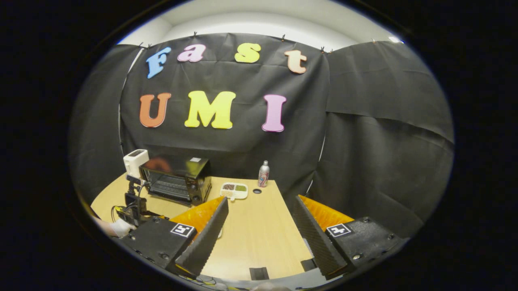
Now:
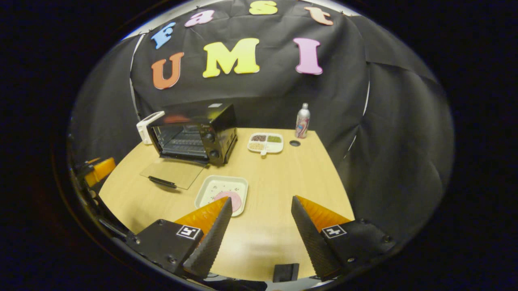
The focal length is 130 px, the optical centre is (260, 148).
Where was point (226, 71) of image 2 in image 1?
[205, 124]
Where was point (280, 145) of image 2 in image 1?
[245, 193]
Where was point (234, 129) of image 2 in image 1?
[209, 179]
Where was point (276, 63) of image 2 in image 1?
[246, 121]
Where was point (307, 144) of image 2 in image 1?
[267, 192]
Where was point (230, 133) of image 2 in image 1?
[207, 183]
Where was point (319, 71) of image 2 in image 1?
[281, 128]
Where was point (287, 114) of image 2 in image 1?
[252, 165]
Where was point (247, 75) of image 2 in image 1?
[221, 130]
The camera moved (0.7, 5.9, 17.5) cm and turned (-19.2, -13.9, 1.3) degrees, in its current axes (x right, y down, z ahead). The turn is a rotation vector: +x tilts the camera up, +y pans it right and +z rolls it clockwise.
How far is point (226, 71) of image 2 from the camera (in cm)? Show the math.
Match in image 1: (205, 124)
Lens distortion: too large to triangulate
Depth ≈ 61.9 cm
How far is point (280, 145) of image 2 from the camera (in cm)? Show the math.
Match in image 1: (245, 193)
Lens distortion: too large to triangulate
Depth ≈ 56.8 cm
